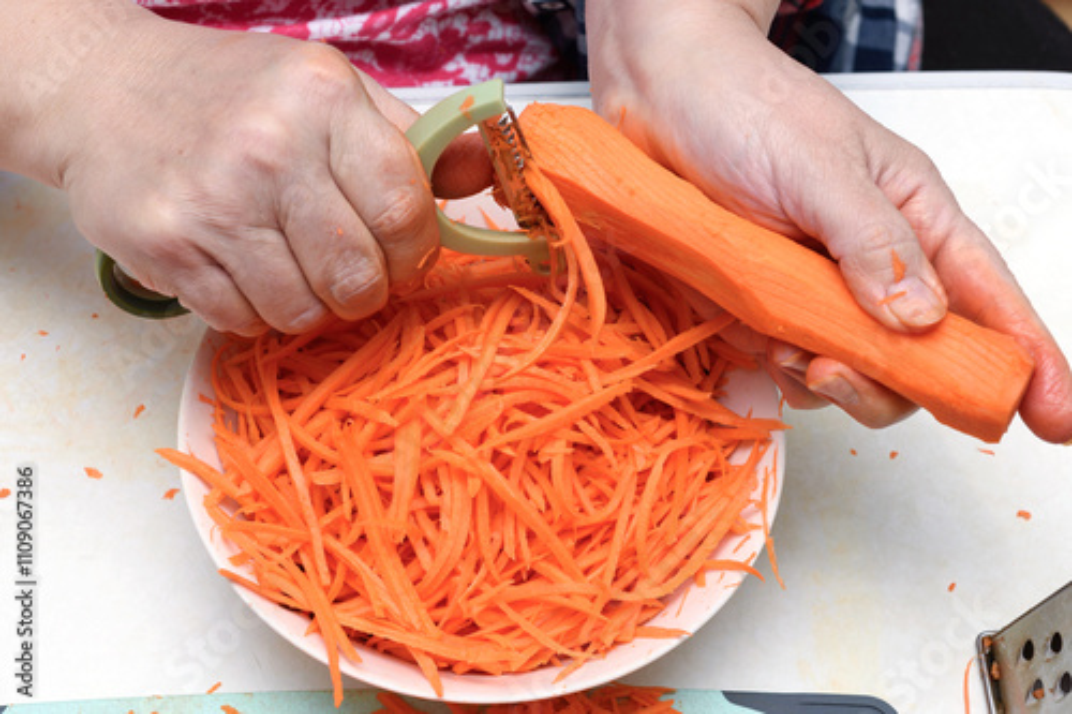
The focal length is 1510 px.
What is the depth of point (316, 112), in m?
0.45
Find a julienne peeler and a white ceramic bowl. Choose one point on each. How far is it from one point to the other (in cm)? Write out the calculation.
Julienne peeler: at (427, 149), depth ≈ 45.1 cm
White ceramic bowl: at (487, 685), depth ≈ 45.3 cm
Difference across the image ≈ 16.1 cm
Depth difference = 45.3 - 45.1 = 0.2 cm
Straight-line distance = sqrt(difference across the image^2 + depth difference^2) = sqrt(16.1^2 + 0.2^2) = 16.1 cm
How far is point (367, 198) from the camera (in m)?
0.45
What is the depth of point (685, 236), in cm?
46.7
